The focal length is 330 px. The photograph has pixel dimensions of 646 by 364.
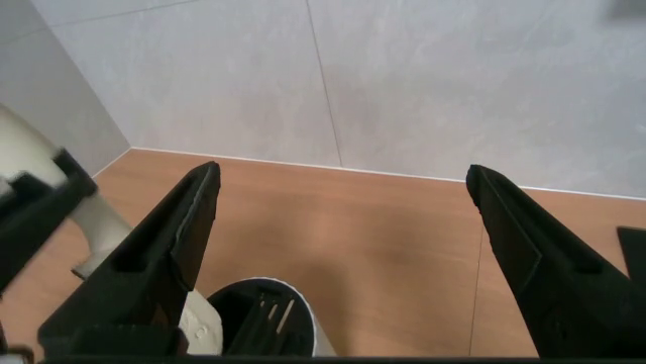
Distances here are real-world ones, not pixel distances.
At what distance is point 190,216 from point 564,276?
94mm

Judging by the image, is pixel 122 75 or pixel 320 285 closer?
pixel 320 285

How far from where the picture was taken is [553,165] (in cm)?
55.9

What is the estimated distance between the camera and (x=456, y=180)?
66.6 centimetres

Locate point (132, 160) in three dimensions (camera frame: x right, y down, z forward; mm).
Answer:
(-624, -67, 1082)

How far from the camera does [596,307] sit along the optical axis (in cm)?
6.6

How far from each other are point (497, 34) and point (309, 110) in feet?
1.23

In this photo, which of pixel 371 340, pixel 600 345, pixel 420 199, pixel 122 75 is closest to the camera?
pixel 600 345

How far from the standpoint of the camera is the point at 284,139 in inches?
31.80

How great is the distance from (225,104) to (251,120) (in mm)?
77

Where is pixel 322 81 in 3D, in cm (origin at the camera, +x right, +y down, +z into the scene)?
(0.0, -19.4, 64.6)

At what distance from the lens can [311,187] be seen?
0.77 m

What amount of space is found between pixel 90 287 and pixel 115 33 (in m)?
0.96

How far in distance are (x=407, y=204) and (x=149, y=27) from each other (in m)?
0.69

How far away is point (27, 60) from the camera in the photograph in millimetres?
838

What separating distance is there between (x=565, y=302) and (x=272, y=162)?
83.0cm

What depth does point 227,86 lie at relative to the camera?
0.77m

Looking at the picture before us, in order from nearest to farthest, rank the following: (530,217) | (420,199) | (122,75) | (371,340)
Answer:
1. (530,217)
2. (371,340)
3. (420,199)
4. (122,75)

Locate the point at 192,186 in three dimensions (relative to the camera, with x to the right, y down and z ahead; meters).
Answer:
(-0.040, 0.002, 0.102)

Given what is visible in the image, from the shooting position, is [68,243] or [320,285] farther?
[68,243]

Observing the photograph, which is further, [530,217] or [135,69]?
[135,69]

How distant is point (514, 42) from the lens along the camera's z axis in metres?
0.47

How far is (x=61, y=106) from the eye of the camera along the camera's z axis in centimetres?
91.2
